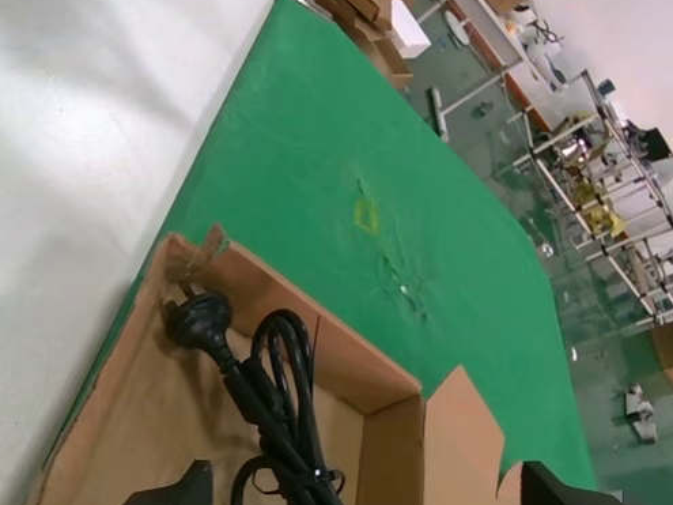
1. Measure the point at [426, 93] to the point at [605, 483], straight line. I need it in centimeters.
248.7 cm
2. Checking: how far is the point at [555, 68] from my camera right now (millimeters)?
2844 mm
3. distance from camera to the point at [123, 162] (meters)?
0.344 m
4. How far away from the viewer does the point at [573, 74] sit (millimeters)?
4442 mm
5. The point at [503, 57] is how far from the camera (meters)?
2.858 m
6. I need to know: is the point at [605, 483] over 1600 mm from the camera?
Yes
